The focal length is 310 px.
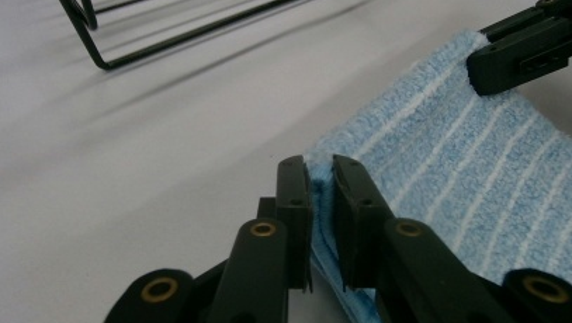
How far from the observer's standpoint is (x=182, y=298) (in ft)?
0.182

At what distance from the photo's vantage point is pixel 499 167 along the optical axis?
0.486ft

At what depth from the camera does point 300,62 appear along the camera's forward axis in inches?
7.41

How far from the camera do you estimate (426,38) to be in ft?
0.728

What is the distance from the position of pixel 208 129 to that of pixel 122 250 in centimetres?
6.7

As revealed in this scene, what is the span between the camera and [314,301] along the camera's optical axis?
12.2 centimetres

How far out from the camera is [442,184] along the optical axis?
13.9 cm

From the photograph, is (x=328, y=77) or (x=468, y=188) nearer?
(x=468, y=188)

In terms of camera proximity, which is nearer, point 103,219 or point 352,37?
point 103,219

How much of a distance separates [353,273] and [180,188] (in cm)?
9.2

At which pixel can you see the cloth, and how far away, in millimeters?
(439,179), 140 millimeters

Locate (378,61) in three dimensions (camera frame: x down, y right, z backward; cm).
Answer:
(-6.6, 6.1, -20.1)

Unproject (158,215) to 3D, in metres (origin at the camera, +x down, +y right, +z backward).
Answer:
(0.023, -0.055, -0.131)

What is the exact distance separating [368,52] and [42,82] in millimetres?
187

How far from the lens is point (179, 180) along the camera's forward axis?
140 mm

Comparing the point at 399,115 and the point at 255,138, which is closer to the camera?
the point at 399,115

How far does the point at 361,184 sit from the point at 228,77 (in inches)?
4.63

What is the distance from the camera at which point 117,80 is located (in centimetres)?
15.9
